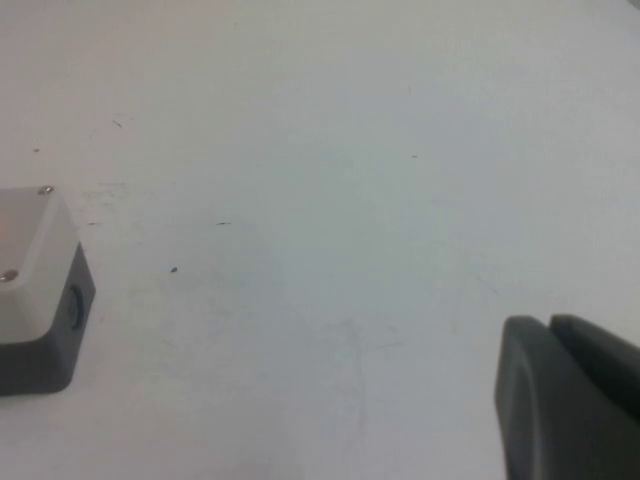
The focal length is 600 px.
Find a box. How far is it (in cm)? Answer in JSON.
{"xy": [35, 290], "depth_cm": 24.1}
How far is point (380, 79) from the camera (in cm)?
50.6
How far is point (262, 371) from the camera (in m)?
0.279
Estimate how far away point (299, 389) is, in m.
0.270
